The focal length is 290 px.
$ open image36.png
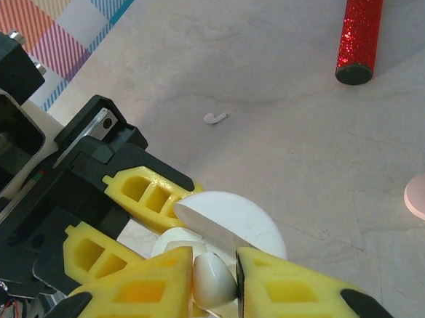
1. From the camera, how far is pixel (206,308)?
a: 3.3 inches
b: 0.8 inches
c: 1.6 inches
a
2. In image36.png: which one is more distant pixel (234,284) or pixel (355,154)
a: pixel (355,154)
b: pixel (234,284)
a
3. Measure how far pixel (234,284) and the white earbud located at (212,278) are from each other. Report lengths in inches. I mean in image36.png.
0.3 inches
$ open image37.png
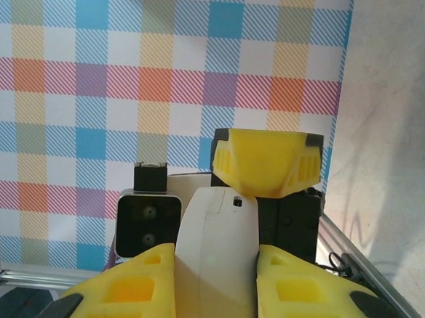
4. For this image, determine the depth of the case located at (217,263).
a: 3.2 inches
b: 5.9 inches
a
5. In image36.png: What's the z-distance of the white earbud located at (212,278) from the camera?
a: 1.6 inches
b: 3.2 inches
b
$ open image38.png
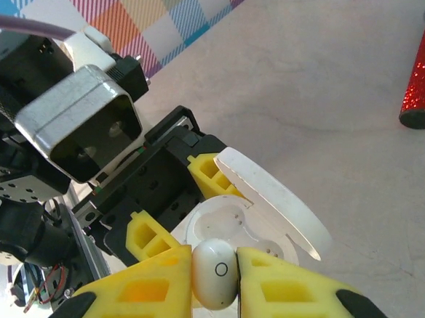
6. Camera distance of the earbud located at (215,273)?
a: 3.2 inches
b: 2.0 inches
a
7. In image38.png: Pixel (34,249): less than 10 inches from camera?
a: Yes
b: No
b
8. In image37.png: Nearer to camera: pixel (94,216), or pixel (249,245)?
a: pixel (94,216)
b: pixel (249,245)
b
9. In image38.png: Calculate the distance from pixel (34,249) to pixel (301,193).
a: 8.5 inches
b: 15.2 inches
b
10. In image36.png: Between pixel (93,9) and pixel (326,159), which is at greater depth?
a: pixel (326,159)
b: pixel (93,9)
b
